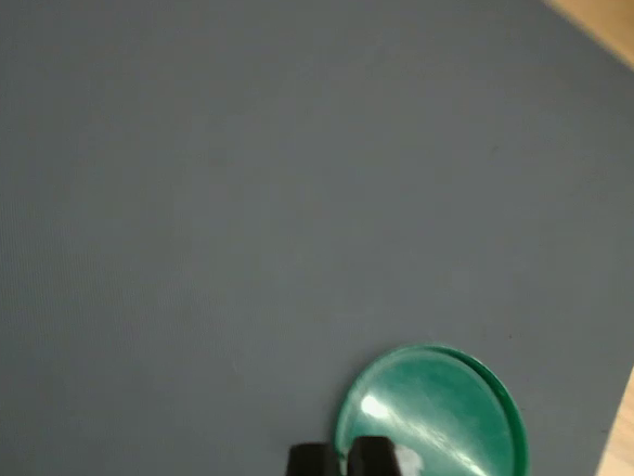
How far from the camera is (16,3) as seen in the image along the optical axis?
0.288 metres

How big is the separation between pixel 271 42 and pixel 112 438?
0.192 meters

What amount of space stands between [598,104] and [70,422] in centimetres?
31.2

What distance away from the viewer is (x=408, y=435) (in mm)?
286

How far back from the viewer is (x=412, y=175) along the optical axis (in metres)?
0.325

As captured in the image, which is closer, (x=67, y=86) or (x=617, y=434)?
(x=67, y=86)

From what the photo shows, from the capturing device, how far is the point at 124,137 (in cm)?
28.8

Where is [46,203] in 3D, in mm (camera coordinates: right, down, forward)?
(-112, -14, 273)

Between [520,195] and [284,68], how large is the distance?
136 mm

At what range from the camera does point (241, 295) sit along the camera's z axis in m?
0.286

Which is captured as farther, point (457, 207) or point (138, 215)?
point (457, 207)

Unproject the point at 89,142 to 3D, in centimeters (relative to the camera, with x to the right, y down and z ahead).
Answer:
(-9.8, -4.1, 28.4)

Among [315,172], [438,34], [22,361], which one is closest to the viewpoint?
[22,361]

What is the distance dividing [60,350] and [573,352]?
0.770ft

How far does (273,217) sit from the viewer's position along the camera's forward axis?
0.299 metres

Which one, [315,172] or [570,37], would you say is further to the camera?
[570,37]

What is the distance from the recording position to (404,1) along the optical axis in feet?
1.142

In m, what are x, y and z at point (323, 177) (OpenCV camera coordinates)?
(0.003, -0.029, 0.311)

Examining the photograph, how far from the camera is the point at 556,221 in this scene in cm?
34.1

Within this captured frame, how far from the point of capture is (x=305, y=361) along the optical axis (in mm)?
286

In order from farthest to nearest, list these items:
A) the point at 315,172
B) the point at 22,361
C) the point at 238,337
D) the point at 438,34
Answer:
the point at 438,34
the point at 315,172
the point at 238,337
the point at 22,361

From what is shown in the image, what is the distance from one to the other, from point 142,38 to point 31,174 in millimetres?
80

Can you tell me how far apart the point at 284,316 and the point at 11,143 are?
0.135 metres
